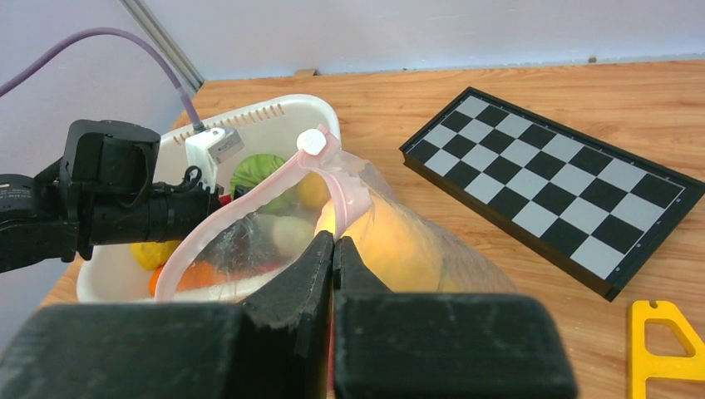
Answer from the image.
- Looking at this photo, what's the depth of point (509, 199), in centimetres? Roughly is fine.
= 43
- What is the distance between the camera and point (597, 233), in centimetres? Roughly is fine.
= 38
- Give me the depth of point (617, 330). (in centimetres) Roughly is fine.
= 36
